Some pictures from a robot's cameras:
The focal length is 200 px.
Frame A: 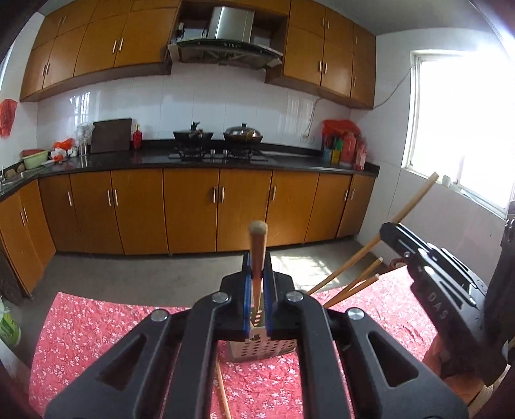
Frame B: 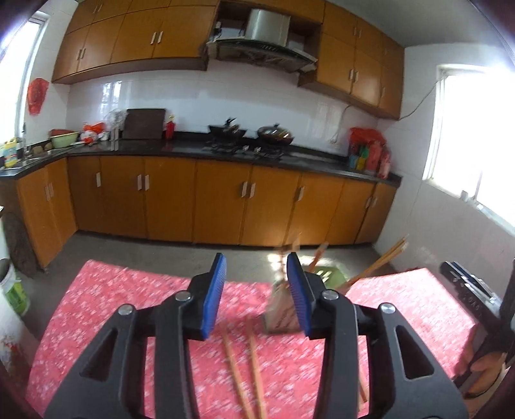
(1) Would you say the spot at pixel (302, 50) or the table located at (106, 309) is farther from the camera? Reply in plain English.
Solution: My answer is the spot at pixel (302, 50).
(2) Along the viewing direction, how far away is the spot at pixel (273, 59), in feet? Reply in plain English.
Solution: Its depth is about 4.2 ft.
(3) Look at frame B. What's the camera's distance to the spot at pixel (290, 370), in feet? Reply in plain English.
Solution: Depth: 0.9 ft.
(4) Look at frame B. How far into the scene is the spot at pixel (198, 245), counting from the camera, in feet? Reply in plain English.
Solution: Maybe 5.2 ft.
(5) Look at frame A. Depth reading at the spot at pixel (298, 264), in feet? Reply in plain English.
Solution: 5.2 ft.
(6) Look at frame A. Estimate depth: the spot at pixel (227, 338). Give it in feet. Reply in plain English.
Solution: Roughly 0.2 ft from the viewpoint.
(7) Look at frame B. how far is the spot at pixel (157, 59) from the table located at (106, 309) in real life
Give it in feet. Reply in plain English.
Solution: roughly 5.3 ft
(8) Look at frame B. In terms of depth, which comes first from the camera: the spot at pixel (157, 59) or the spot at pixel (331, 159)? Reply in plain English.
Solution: Should be the spot at pixel (157, 59).
